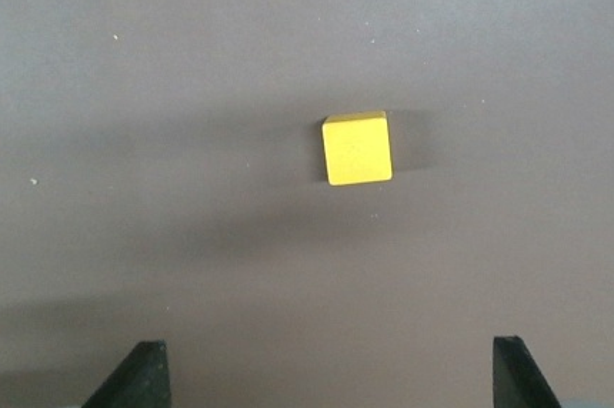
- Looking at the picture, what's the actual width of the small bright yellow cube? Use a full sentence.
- A grasp on the small bright yellow cube requires a jaw opening of about 5.1 cm.
